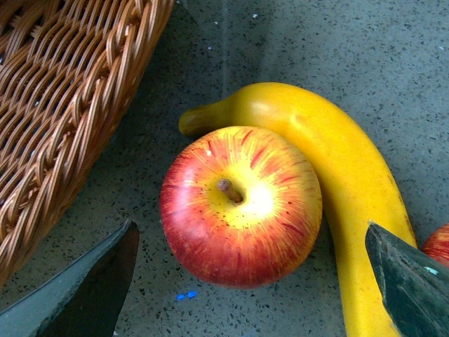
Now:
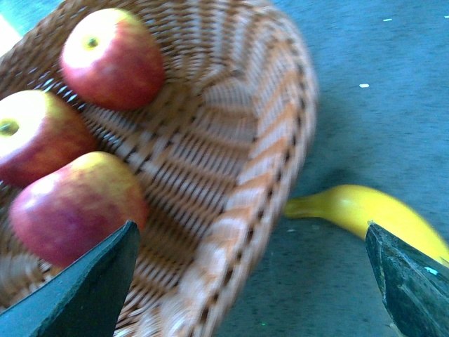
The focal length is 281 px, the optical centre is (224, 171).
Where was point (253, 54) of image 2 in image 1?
out of view
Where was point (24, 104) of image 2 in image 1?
out of view
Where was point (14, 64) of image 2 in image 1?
out of view
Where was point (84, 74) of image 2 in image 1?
out of view
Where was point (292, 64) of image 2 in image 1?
out of view
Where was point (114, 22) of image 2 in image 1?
out of view
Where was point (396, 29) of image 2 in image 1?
out of view
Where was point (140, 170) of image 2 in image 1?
out of view
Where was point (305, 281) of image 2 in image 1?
hidden
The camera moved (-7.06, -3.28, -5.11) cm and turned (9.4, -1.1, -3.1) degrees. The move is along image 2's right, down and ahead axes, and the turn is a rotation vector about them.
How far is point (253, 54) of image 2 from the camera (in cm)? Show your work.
Same point in image 1: out of view, so can't triangulate
Depth ≈ 23.7 cm
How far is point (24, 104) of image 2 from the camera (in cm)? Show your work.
Same point in image 1: out of view, so can't triangulate
Depth ≈ 18.9 cm
